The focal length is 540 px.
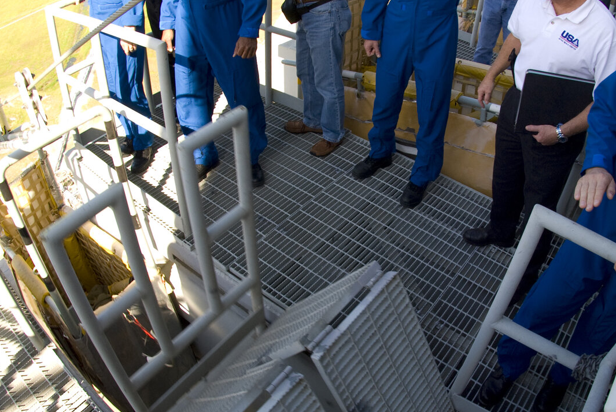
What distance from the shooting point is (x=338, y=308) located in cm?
152

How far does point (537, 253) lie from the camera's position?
2755mm

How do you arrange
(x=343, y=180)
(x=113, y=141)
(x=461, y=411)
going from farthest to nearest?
1. (x=343, y=180)
2. (x=113, y=141)
3. (x=461, y=411)

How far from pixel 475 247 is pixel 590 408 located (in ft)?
4.83

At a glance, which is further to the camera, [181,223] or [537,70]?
[181,223]

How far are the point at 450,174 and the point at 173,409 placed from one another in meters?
2.38

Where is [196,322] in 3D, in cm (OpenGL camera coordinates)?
(-40, -43, -200)

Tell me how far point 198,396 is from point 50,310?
1.35 metres

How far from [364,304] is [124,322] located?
217 cm

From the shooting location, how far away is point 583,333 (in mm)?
2225

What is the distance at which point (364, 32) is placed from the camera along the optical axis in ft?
10.4

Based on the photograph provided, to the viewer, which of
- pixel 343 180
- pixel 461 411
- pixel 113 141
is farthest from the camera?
pixel 343 180

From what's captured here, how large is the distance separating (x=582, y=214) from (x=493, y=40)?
12.5ft

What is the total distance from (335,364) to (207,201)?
2116 millimetres

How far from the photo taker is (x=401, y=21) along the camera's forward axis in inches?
116

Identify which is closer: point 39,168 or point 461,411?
point 461,411

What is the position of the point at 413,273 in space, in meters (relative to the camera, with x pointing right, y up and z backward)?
(0.58, -0.36, -2.86)

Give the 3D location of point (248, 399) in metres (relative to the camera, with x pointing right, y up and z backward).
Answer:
(-0.15, -0.50, -1.38)

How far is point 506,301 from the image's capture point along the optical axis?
171 centimetres

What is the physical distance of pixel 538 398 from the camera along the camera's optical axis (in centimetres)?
230

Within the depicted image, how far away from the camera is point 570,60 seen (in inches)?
90.8

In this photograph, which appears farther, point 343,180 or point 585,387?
point 343,180

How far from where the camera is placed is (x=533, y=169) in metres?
2.51
